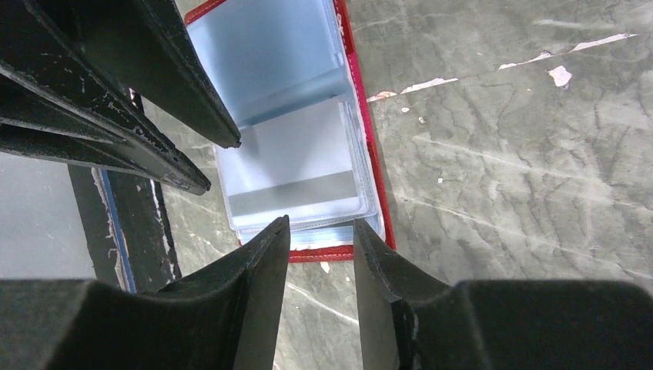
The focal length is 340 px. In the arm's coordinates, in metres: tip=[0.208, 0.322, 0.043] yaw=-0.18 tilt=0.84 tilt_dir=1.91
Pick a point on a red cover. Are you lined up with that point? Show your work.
Red cover: at (336, 253)
Where the gripper would land if lowered straight down: (341, 214)
Offset right in the image ≈ -0.008 m
Offset up in the image ≈ -0.026 m
Image right, in the arm's axes = (cos(yaw), sin(yaw)) = (cos(-0.18), sin(-0.18)) = (0.984, -0.179)
Image up, in the arm's axes = (-sin(yaw), cos(yaw)) = (0.179, 0.984)
Move = offset right × image right + offset up × image up = -0.008 × (0.984, -0.179) + (-0.026) × (0.179, 0.984) = (-0.013, -0.024) m
New position = tip + move = (0.208, 0.322) + (-0.013, -0.024) = (0.195, 0.298) m
Distance to move = √((-0.013)² + (-0.024)²) = 0.027 m
Lined up (within 0.02 m)? 0.027 ≥ 0.02, so no
